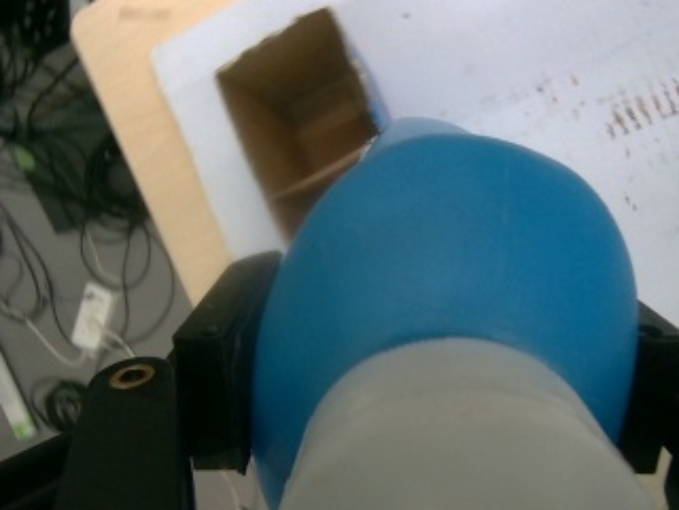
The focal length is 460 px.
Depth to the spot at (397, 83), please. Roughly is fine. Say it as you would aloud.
Nineteen inches.

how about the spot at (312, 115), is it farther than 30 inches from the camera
No.

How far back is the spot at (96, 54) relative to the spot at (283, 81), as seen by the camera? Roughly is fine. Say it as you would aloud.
Five inches.

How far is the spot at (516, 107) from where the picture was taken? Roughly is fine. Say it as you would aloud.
Eighteen inches.

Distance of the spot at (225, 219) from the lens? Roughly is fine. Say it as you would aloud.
Twenty-one inches.

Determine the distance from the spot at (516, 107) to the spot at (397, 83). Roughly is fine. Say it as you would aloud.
Five inches.

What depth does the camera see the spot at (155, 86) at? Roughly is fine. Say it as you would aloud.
Twenty-one inches.

